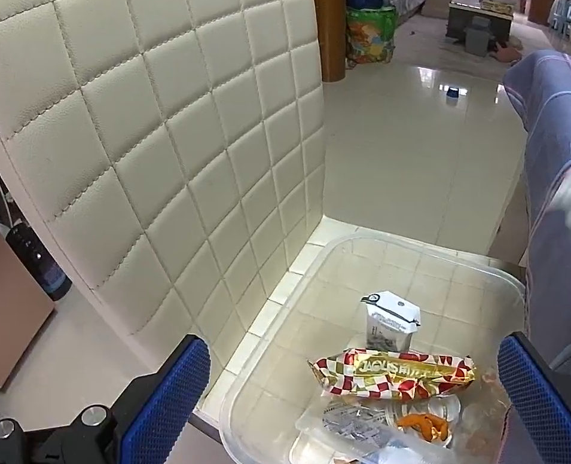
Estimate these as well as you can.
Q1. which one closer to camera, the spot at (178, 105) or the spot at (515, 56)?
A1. the spot at (178, 105)

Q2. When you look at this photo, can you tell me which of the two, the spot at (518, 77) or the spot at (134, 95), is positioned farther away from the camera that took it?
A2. the spot at (518, 77)

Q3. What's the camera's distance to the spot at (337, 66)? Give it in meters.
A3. 2.140 m

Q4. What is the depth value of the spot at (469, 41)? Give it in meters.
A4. 2.537 m

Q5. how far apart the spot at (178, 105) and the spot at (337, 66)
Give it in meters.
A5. 2.112 m

